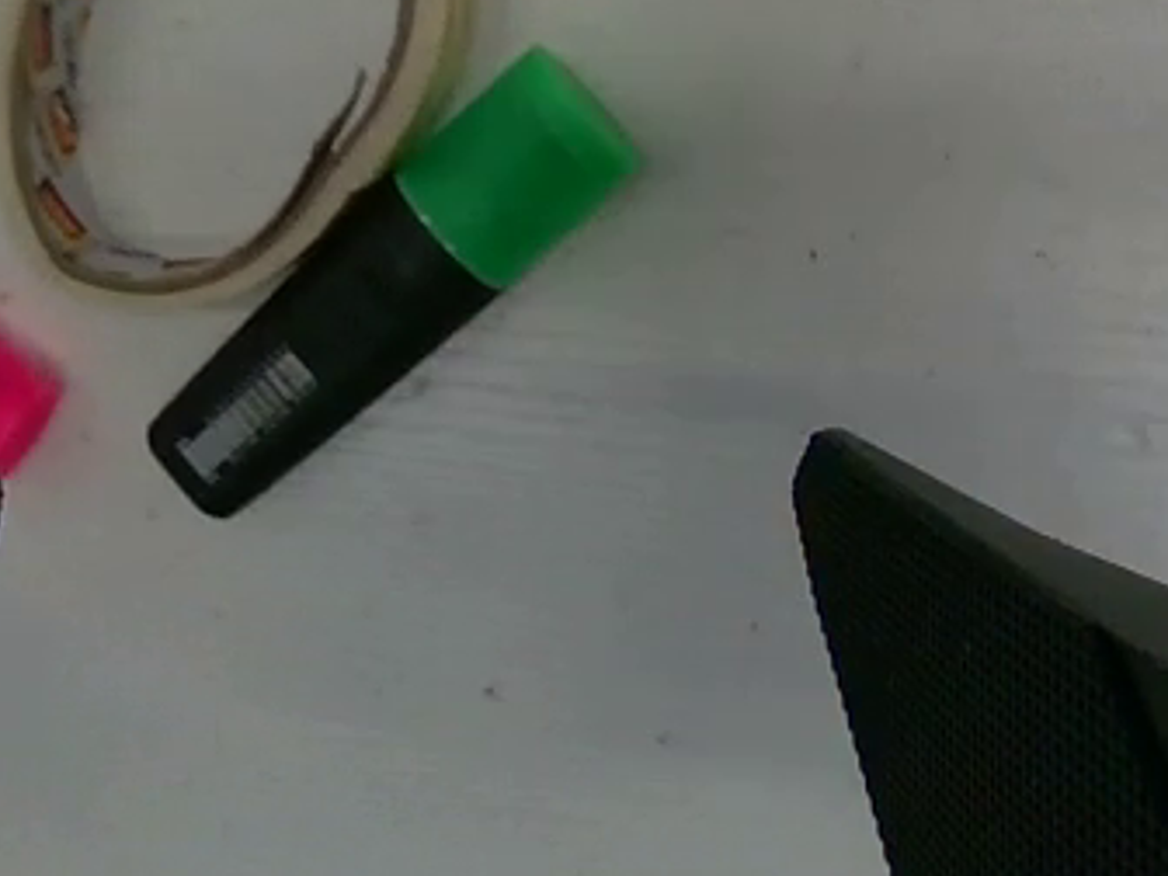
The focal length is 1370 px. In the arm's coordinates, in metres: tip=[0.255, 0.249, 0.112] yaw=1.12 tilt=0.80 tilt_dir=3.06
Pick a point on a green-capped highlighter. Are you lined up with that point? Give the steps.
Green-capped highlighter: at (384, 276)
Going straight down, the gripper lands at: (594, 309)
Offset right in the picture ≈ -0.032 m
Offset up in the picture ≈ 0.007 m
Picture right, in the arm's axes = (cos(yaw), sin(yaw)) = (cos(1.12), sin(1.12)) = (0.436, 0.900)
Picture up, in the arm's axes = (-sin(yaw), cos(yaw)) = (-0.900, 0.436)
Move = offset right × picture right + offset up × picture up = -0.032 × (0.436, 0.900) + 0.007 × (-0.900, 0.436) = (-0.020, -0.026) m
Target = tip + move = (0.255, 0.249) + (-0.020, -0.026) = (0.235, 0.223) m
Distance to move = √((-0.020)² + (-0.026)²) = 0.033 m
Lined up (within 0.02 m)? 0.033 ≥ 0.02, so no
